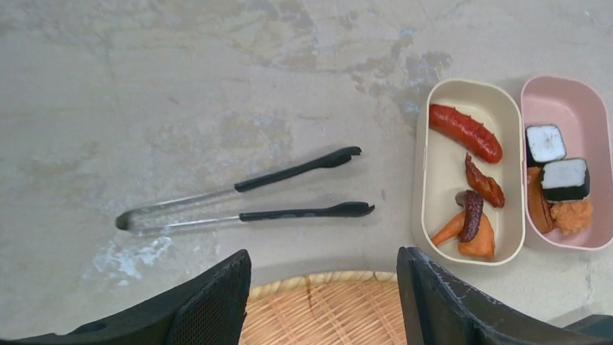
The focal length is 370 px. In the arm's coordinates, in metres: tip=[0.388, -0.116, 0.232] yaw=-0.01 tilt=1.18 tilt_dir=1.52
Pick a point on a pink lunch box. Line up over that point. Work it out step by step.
Pink lunch box: at (582, 110)
Going straight down, the gripper lands at: (317, 288)
Offset right in the picture ≈ 0.296 m
Offset up in the picture ≈ 0.201 m
Picture right, in the arm's axes = (cos(yaw), sin(yaw)) = (cos(-0.01), sin(-0.01)) = (1.000, -0.010)
Picture up, in the arm's axes = (-sin(yaw), cos(yaw)) = (0.010, 1.000)
Move = offset right × picture right + offset up × picture up = 0.296 × (1.000, -0.010) + 0.201 × (0.010, 1.000) = (0.298, 0.198) m
New position = tip + move = (0.388, -0.116) + (0.298, 0.198) = (0.686, 0.082) m
Distance to move = √(0.298² + 0.198²) = 0.358 m
Lined up already (within 0.02 m)? 0.358 ≥ 0.02, so no
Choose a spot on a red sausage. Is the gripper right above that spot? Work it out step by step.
Red sausage: at (465, 131)
Going straight down, the gripper lands at: (317, 288)
Offset right in the picture ≈ 0.147 m
Offset up in the picture ≈ 0.159 m
Picture right, in the arm's axes = (cos(yaw), sin(yaw)) = (cos(-0.01), sin(-0.01)) = (1.000, -0.010)
Picture up, in the arm's axes = (-sin(yaw), cos(yaw)) = (0.010, 1.000)
Move = offset right × picture right + offset up × picture up = 0.147 × (1.000, -0.010) + 0.159 × (0.010, 1.000) = (0.149, 0.158) m
New position = tip + move = (0.388, -0.116) + (0.149, 0.158) = (0.537, 0.042) m
Distance to move = √(0.149² + 0.158²) = 0.217 m
Lined up (within 0.02 m)? 0.217 ≥ 0.02, so no
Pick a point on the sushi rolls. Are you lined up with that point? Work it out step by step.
Sushi rolls: at (545, 142)
Going straight down, the gripper lands at: (317, 288)
Offset right in the picture ≈ 0.237 m
Offset up in the picture ≈ 0.153 m
Picture right, in the arm's axes = (cos(yaw), sin(yaw)) = (cos(-0.01), sin(-0.01)) = (1.000, -0.010)
Picture up, in the arm's axes = (-sin(yaw), cos(yaw)) = (0.010, 1.000)
Move = offset right × picture right + offset up × picture up = 0.237 × (1.000, -0.010) + 0.153 × (0.010, 1.000) = (0.239, 0.151) m
New position = tip + move = (0.388, -0.116) + (0.239, 0.151) = (0.627, 0.035) m
Distance to move = √(0.239² + 0.151²) = 0.283 m
Lined up (within 0.02 m)? 0.283 ≥ 0.02, so no
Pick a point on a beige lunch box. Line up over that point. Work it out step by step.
Beige lunch box: at (444, 176)
Going straight down, the gripper lands at: (317, 288)
Offset right in the picture ≈ 0.131 m
Offset up in the picture ≈ 0.119 m
Picture right, in the arm's axes = (cos(yaw), sin(yaw)) = (cos(-0.01), sin(-0.01)) = (1.000, -0.010)
Picture up, in the arm's axes = (-sin(yaw), cos(yaw)) = (0.010, 1.000)
Move = offset right × picture right + offset up × picture up = 0.131 × (1.000, -0.010) + 0.119 × (0.010, 1.000) = (0.132, 0.118) m
New position = tip + move = (0.388, -0.116) + (0.132, 0.118) = (0.520, 0.002) m
Distance to move = √(0.132² + 0.118²) = 0.177 m
Lined up already (within 0.02 m)? 0.177 ≥ 0.02, so no
